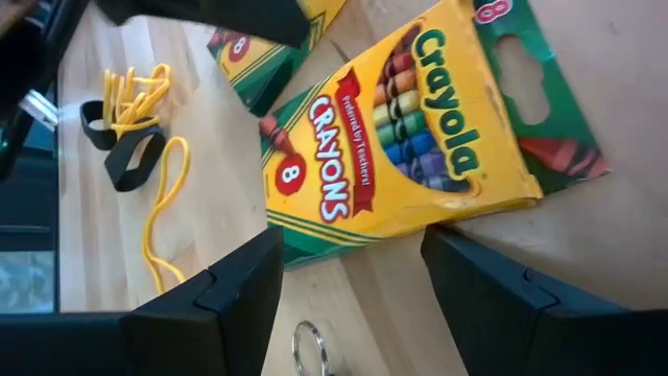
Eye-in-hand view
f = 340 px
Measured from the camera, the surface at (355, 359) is eleven centimetres away.
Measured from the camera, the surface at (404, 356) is ten centimetres away.
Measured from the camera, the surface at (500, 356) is seven centimetres away.
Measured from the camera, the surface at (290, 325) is thirteen centimetres away.
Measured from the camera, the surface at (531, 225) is nine centimetres away.
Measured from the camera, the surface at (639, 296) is seven centimetres away.
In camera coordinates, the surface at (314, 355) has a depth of twelve centimetres.
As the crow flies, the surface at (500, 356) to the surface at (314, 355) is seven centimetres.
